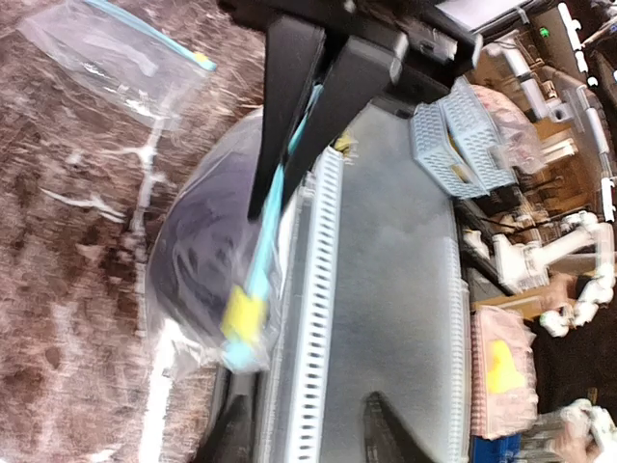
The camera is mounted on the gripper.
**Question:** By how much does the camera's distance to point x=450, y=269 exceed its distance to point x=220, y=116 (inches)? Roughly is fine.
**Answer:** 11

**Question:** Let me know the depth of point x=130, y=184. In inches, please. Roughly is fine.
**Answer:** 10

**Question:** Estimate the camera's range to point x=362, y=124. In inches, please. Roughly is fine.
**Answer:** 21

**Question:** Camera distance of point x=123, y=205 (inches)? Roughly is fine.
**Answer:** 10

